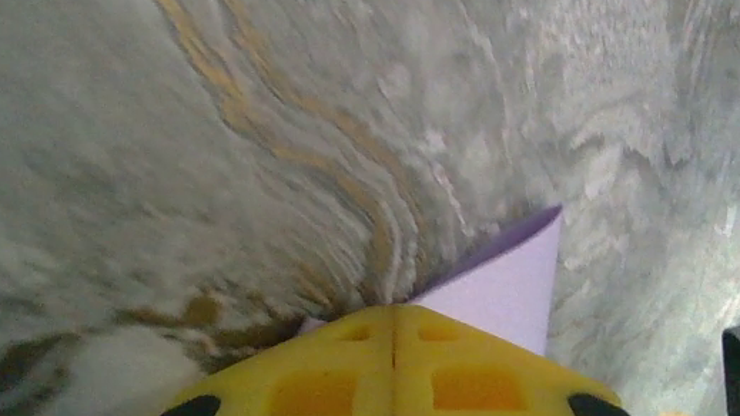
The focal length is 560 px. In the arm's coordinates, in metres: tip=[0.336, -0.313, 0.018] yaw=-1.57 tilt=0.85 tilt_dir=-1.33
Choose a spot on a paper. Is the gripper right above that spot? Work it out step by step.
Paper: pixel (504, 284)
Going straight down, the gripper lands at: (376, 330)
Gap right in the picture ~ 0.029 m
Gap up in the picture ~ -0.001 m
Picture right, in the arm's axes = (cos(yaw), sin(yaw)) = (cos(-1.57), sin(-1.57)) = (0.001, -1.000)
Picture up, in the arm's axes = (-sin(yaw), cos(yaw)) = (1.000, 0.001)
Move = gap right * picture right + gap up * picture up = 0.029 * (0.001, -1.000) + (-0.001) * (1.000, 0.001) = (-0.001, -0.029) m
New position = tip + move = (0.336, -0.313) + (-0.001, -0.029) = (0.335, -0.342) m
Distance to move = sqrt((-0.001)**2 + (-0.029)**2) = 0.029 m
Lined up (within 0.02 m)? 0.029 >= 0.02, so no
